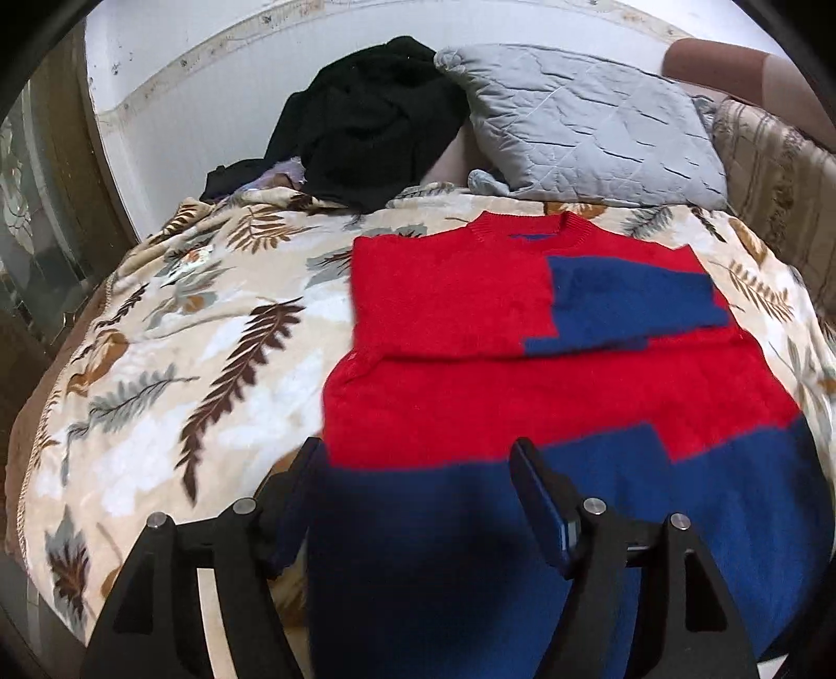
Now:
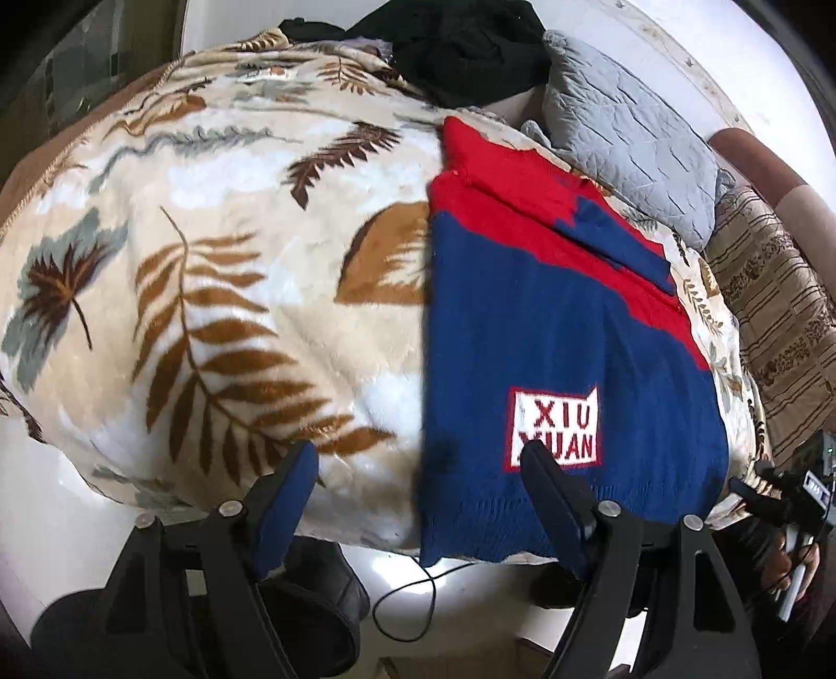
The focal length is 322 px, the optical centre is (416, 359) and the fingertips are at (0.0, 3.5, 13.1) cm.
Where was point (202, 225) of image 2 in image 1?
[128, 539]
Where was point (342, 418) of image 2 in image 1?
out of view
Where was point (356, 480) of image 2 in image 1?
out of view
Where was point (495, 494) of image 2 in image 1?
out of view
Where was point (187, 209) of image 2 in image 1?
[116, 517]
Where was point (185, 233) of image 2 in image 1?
[120, 549]
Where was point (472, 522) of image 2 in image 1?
out of view
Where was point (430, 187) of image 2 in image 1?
[324, 400]
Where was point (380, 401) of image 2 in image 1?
out of view
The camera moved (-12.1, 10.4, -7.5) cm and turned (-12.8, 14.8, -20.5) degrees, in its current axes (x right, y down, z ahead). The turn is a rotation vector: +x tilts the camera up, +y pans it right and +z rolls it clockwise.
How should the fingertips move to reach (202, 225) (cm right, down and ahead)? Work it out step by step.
Same point in image 1: (128, 539)
Lens distortion: too large to triangulate
Depth by eye ≈ 15.6 cm
Right of the camera ≈ -13.5 cm
Down from the camera ≈ -8.4 cm
From the fingertips = (right, down, depth) − fingertips = (-13.5, -8.4, 15.6) − (0.0, 3.5, 13.1) = (-13.5, -11.9, 2.5) cm
Between the fingers? no
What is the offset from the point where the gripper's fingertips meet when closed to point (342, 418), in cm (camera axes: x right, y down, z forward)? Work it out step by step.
Same point in image 1: out of view, so can't triangulate
Depth by eye ≈ 14.3 cm
Right of the camera = (x − centre x) × depth ÷ focal length = (342 − 416) × 14.3 ÷ 322 = -3.3 cm
Down from the camera = (y − centre y) × depth ÷ focal length = (418 − 359) × 14.3 ÷ 322 = 2.6 cm
From the fingertips = (right, down, depth) − fingertips = (-3.3, 2.6, 14.3) − (0.0, 3.5, 13.1) = (-3.3, -0.9, 1.2) cm
Between the fingers? maybe
